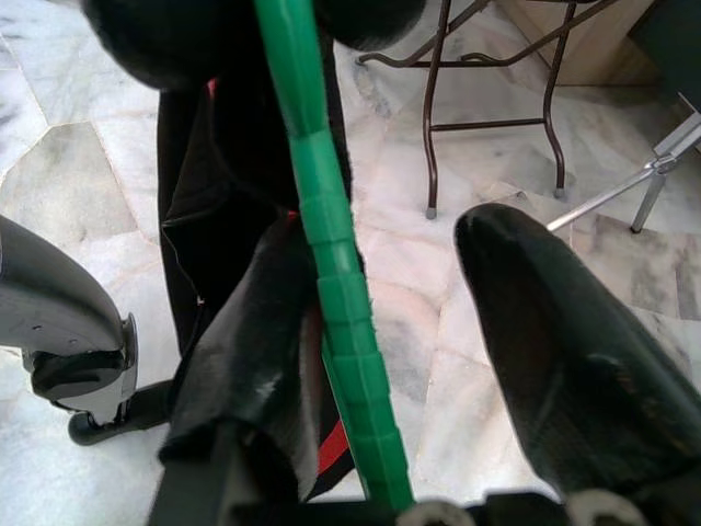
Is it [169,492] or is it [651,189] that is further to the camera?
[651,189]

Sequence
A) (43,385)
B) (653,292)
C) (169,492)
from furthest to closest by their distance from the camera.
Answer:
(653,292) > (43,385) > (169,492)

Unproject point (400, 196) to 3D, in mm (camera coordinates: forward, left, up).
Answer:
(1169, -133, 162)

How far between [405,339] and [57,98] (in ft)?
3.295

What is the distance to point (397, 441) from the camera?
6.9cm

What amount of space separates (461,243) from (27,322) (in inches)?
14.54

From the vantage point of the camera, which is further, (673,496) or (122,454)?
(122,454)

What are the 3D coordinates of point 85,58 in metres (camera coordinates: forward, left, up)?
(1.148, 0.685, 0.519)

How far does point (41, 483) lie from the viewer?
2.221ft

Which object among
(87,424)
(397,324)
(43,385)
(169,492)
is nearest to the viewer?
(169,492)

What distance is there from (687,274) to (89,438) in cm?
153.5

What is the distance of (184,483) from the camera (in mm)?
61

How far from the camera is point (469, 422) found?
35.21 inches

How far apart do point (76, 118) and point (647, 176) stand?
4.454ft

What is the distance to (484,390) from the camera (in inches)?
36.98

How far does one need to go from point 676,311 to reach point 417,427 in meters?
0.844

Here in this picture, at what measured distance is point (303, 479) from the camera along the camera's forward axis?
0.225ft

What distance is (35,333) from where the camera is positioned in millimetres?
357

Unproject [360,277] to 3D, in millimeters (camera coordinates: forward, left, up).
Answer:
(66, -2, -3)

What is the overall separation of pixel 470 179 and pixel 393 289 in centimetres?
46.4

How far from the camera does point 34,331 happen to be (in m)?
0.353

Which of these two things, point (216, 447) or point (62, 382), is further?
point (62, 382)

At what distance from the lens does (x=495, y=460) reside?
86.6 centimetres
